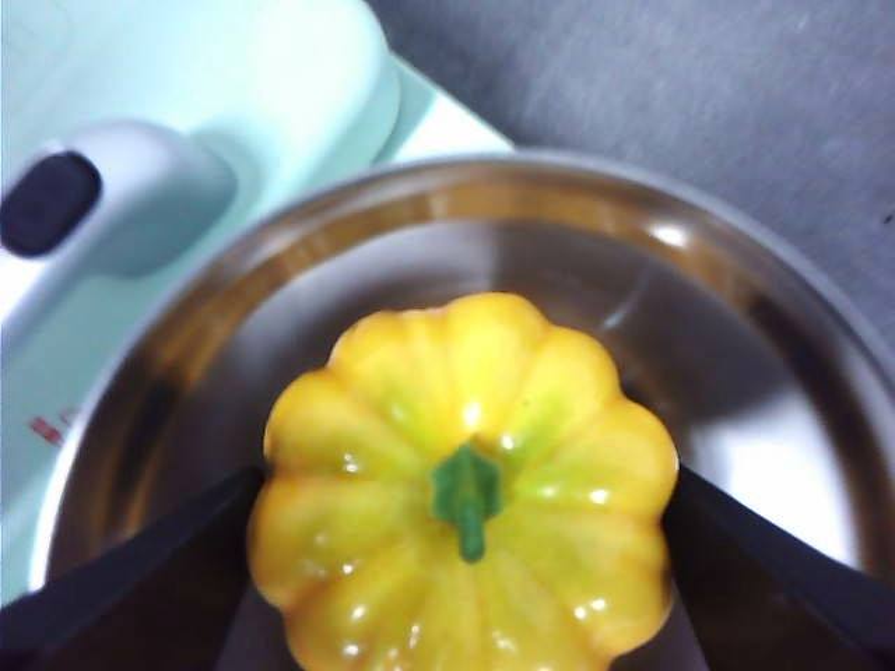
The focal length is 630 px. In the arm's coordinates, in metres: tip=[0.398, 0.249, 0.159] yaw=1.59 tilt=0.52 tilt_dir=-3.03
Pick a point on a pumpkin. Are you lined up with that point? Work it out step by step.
Pumpkin: at (469, 482)
Spot straight below the gripper: (463, 484)
Offset right in the picture ~ 0.002 m
Offset up in the picture ~ 0.003 m
Picture right, in the arm's axes = (cos(yaw), sin(yaw)) = (cos(1.59), sin(1.59)) = (-0.019, 1.000)
Picture up, in the arm's axes = (-sin(yaw), cos(yaw)) = (-1.000, -0.019)
Move = offset right * picture right + offset up * picture up = 0.002 * (-0.019, 1.000) + 0.003 * (-1.000, -0.019) = (-0.003, 0.002) m
New position = tip + move = (0.398, 0.249) + (-0.003, 0.002) = (0.395, 0.251) m
Length of the move = sqrt((-0.003)**2 + 0.002**2) = 0.004 m
Lined up (within 0.02 m)? 0.004 < 0.02, so yes
